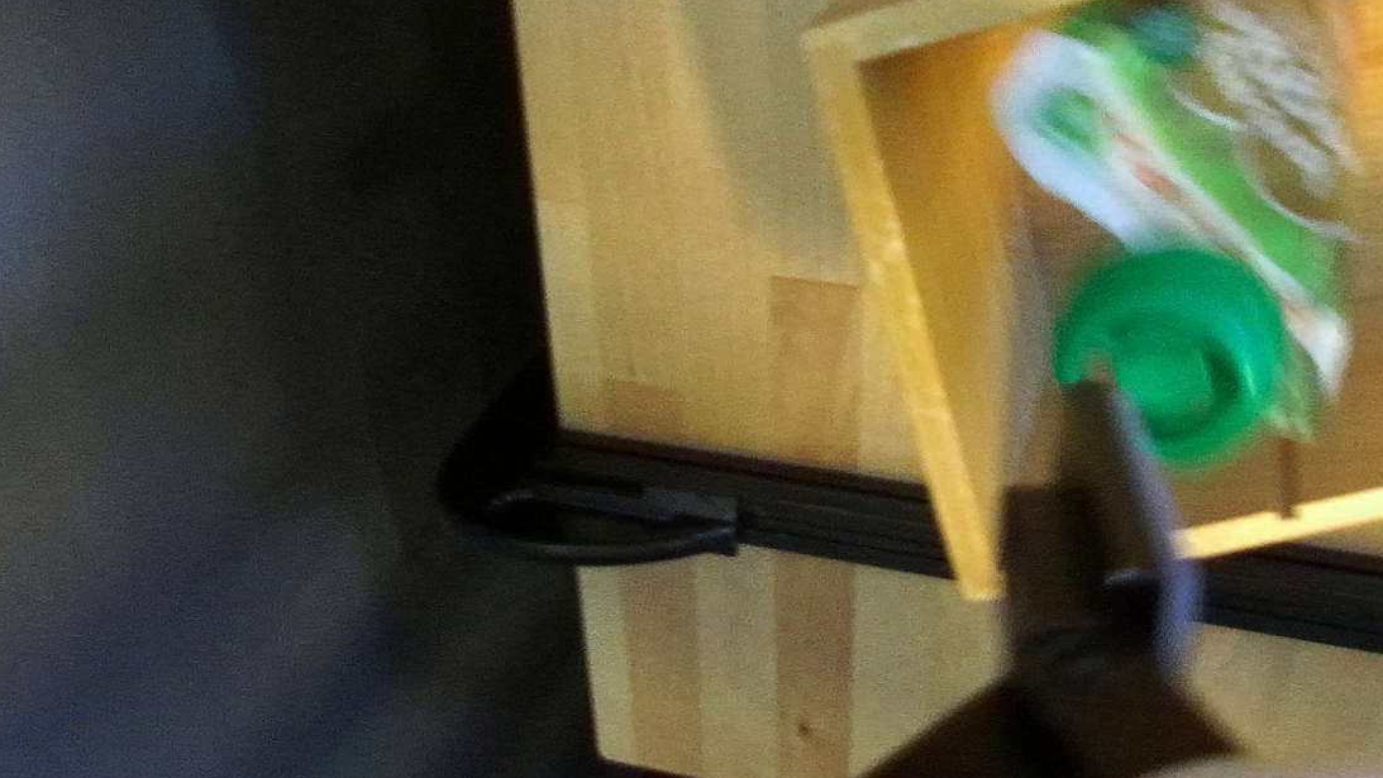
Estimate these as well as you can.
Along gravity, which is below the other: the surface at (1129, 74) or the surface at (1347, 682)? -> The surface at (1347, 682).
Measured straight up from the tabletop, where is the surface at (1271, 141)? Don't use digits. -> Ten centimetres.
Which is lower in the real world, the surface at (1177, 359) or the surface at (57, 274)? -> The surface at (57, 274).
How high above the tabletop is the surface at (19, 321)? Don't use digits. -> Five centimetres.
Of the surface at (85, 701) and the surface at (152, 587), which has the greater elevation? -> The surface at (85, 701).
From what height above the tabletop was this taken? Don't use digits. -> Thirty-three centimetres.
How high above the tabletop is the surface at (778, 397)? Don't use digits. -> Zero centimetres.
